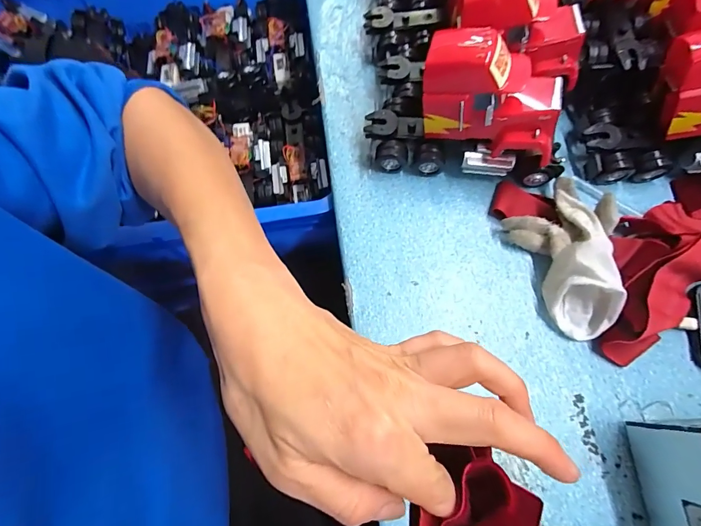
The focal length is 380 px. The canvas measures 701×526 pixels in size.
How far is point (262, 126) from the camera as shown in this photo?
1.783 ft

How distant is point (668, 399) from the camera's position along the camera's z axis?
323 mm

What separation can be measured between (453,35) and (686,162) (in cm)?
26.7

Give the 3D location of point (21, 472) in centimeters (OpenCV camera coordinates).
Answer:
(-17.3, 11.0, 19.8)

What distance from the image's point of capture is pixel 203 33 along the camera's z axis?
597 mm

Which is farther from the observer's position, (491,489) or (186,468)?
(186,468)

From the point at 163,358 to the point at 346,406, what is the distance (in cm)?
23.1

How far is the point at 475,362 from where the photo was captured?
159 mm

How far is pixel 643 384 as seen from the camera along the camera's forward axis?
0.327 meters

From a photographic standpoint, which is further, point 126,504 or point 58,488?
point 126,504

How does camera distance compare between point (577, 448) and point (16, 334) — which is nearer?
point (16, 334)

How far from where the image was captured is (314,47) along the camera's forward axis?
453mm

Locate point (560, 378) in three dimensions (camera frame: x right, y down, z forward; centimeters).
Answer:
(18.5, 10.2, 33.1)

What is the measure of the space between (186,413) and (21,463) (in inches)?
5.30

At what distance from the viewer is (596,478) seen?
11.95 inches

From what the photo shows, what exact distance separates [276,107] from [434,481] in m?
0.554

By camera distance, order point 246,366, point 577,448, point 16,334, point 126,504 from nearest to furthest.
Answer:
point 246,366
point 16,334
point 126,504
point 577,448

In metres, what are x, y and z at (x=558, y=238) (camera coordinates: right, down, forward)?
(0.191, -0.022, 0.344)

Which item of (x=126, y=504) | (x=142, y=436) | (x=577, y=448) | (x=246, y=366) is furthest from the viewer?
(x=577, y=448)

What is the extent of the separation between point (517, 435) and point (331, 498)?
0.250 feet

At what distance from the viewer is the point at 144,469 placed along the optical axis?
10.68 inches

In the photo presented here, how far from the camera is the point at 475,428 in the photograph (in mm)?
149

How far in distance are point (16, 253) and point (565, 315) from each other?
40.1cm
